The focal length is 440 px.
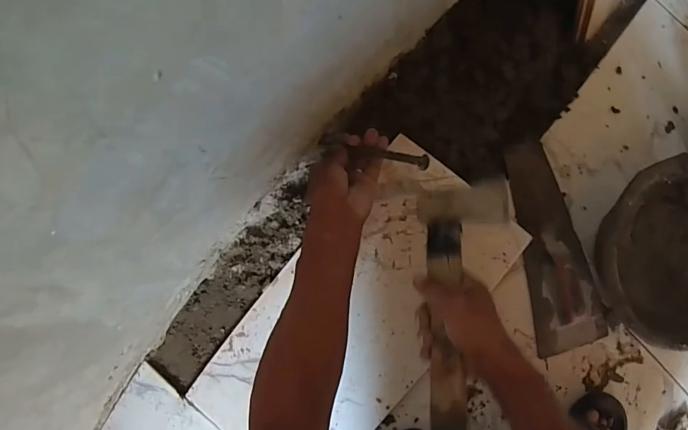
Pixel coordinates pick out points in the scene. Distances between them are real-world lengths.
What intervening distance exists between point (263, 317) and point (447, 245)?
27.8 cm

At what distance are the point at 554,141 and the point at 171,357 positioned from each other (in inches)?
25.80

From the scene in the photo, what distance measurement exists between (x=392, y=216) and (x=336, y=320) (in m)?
0.192

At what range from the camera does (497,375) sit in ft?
1.162

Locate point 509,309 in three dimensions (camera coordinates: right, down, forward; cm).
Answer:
(22.0, 12.3, 53.9)

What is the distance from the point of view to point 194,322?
24.16 inches

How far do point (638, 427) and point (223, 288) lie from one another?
0.675m

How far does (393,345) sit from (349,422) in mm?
128

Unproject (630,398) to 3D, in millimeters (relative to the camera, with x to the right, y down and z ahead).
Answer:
(429, 264, 504)

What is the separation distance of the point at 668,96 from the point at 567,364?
1.497ft

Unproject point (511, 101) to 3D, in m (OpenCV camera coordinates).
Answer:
(0.223, -0.161, 0.548)

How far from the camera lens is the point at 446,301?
0.406 m

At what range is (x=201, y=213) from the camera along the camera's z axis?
1.340 feet

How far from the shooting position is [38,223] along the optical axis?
0.210 metres

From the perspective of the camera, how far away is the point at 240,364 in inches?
23.04

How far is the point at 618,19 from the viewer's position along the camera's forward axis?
588 millimetres

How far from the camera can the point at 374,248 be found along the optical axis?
569 mm

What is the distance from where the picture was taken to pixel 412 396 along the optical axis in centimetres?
55.1
